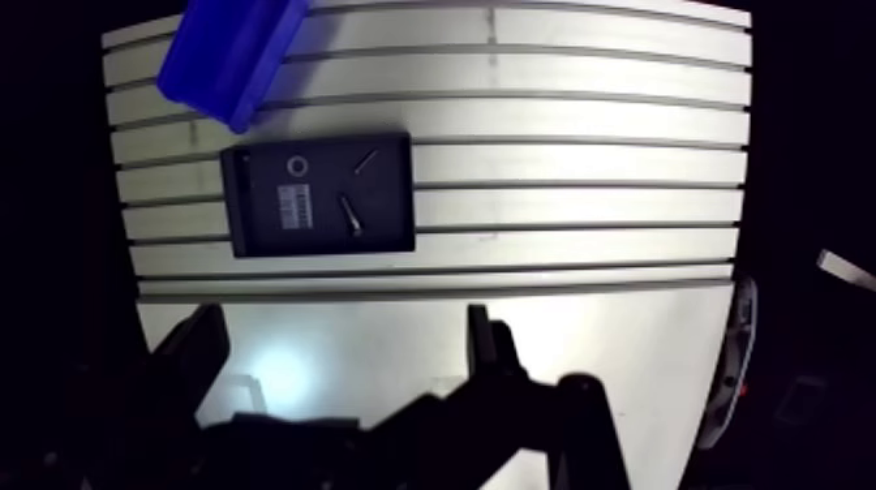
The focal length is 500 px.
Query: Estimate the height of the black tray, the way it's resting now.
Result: I'd say 2.7cm.
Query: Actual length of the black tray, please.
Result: Probably 20.8cm.
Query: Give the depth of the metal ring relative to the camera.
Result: Estimated at 52.9cm.
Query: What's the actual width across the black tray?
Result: Something like 12.8cm.
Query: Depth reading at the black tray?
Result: Its depth is about 54.1cm.
